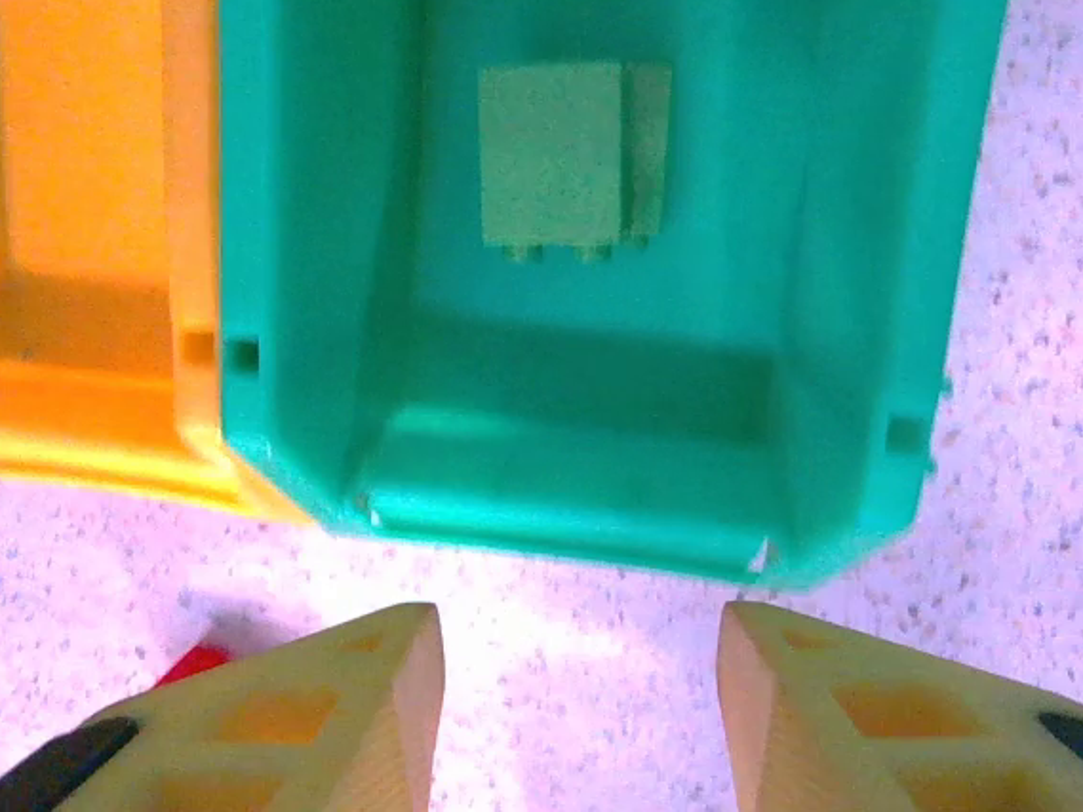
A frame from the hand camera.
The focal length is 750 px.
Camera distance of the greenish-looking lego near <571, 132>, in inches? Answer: About 6.2 in
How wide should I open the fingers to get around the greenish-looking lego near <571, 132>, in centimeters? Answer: About 4.2 cm
